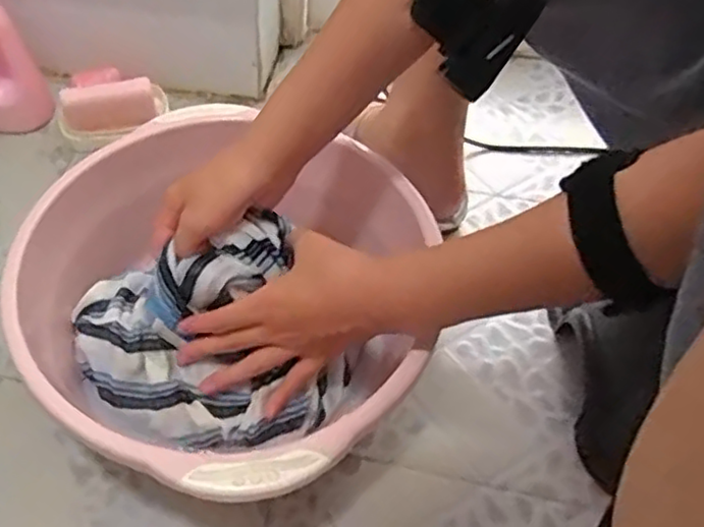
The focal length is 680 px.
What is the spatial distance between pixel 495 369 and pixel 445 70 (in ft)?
0.846

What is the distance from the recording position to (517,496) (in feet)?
1.711

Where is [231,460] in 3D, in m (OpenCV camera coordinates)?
(-0.069, 0.112, 0.376)

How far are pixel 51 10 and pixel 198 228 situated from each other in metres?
0.453

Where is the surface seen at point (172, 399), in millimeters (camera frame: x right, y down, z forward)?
(-135, 102, 489)

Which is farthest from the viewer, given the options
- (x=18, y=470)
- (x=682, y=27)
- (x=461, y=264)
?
(x=18, y=470)

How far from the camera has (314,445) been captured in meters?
0.385

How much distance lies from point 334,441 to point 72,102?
49.6cm

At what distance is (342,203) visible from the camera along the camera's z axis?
565 mm

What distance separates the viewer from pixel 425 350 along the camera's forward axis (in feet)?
1.426

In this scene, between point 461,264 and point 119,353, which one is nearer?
point 461,264

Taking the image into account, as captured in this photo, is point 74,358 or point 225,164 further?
point 74,358

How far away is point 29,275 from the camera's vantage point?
18.55 inches

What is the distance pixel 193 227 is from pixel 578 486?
13.42 inches

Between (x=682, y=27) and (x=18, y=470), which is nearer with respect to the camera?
(x=682, y=27)

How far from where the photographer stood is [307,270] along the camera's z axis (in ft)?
1.471

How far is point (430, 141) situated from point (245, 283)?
0.743 ft

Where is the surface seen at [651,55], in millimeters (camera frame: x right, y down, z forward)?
(173, -124, 439)

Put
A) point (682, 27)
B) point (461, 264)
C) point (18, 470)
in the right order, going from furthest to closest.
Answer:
point (18, 470) → point (682, 27) → point (461, 264)

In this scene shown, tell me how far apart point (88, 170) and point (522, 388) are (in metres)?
0.391

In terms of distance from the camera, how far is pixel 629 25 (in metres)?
0.438

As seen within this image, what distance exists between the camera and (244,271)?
0.466 meters

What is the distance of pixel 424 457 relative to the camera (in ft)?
1.737
